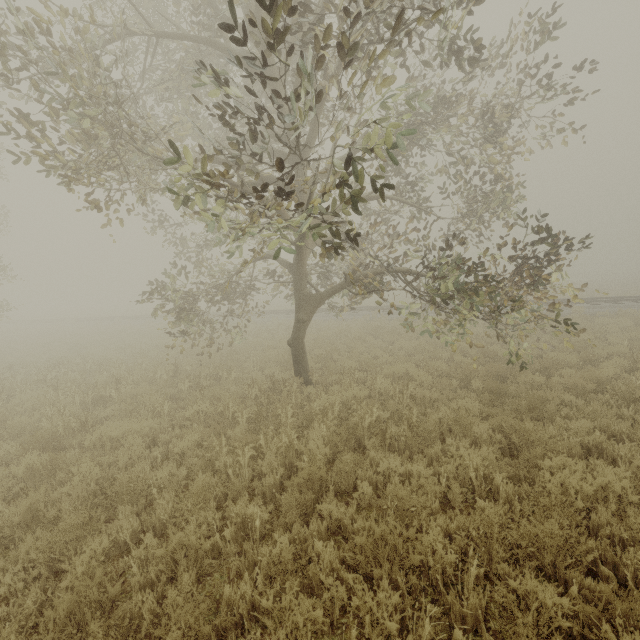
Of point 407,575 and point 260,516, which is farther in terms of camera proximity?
point 260,516

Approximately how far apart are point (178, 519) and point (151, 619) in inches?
42.6

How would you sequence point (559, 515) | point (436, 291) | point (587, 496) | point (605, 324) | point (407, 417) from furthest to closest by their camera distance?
point (605, 324)
point (436, 291)
point (407, 417)
point (587, 496)
point (559, 515)

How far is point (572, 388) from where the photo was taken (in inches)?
290

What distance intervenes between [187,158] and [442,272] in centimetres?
508

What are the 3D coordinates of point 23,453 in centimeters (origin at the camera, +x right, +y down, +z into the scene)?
(-568, 256, 613)

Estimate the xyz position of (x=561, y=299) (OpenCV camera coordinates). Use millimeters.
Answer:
(15353, -1303, 20344)

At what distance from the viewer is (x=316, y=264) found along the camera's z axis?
40.1ft

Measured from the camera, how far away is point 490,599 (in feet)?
10.7

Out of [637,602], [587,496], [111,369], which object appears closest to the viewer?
[637,602]

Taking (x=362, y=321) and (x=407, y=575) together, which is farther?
(x=362, y=321)

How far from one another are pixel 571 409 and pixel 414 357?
4888 millimetres

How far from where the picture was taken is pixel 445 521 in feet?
12.5

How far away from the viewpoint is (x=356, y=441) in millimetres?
6402

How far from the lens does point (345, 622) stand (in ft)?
10.4

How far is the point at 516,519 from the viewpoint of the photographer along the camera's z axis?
3539mm

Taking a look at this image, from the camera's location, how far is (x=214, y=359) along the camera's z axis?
12484 millimetres

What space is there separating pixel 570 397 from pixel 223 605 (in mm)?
7508

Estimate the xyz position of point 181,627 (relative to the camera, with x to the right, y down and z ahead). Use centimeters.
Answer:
(-133, 296, 308)

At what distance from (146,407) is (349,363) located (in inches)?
231

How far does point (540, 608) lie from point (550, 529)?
786mm

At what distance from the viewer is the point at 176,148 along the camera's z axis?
3.39 meters

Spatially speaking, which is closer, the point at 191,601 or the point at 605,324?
the point at 191,601
